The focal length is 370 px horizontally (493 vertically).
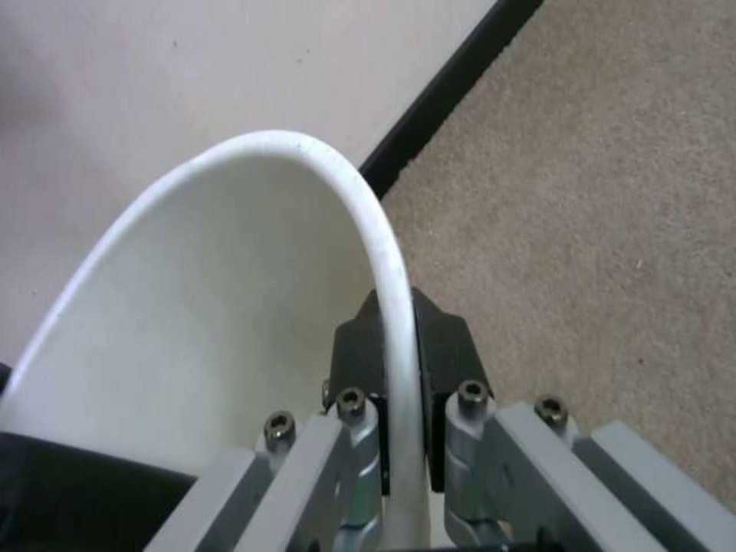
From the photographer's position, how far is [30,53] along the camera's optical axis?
0.27 m

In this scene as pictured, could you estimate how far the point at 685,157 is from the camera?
0.36 metres

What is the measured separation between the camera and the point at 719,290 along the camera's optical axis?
0.31 meters

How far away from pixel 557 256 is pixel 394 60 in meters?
0.25

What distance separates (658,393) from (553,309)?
0.10 metres

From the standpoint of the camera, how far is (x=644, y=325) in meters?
0.32

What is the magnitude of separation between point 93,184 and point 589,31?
0.58 meters

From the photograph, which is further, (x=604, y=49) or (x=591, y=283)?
(x=604, y=49)

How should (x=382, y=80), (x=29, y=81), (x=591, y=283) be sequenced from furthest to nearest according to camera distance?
(x=382, y=80) → (x=591, y=283) → (x=29, y=81)

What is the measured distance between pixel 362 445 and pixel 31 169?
0.36m

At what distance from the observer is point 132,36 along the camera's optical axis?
0.30 meters

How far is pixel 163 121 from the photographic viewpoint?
33.7 centimetres

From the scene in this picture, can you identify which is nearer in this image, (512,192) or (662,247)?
(662,247)

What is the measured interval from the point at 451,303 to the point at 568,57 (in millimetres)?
293

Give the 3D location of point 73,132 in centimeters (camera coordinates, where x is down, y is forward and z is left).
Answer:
(-9.0, 30.4, 24.5)

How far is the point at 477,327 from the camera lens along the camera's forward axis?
38.8cm

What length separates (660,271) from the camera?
335 millimetres

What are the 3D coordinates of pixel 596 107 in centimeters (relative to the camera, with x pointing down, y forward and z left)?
(-14.8, 42.8, -26.3)

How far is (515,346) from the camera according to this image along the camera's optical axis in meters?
0.36

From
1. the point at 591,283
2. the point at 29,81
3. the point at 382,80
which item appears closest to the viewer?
the point at 29,81

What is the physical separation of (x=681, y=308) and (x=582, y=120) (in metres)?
0.19

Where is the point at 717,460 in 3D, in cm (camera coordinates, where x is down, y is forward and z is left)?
(10.2, 27.3, -25.7)

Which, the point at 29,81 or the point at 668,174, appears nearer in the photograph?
the point at 29,81
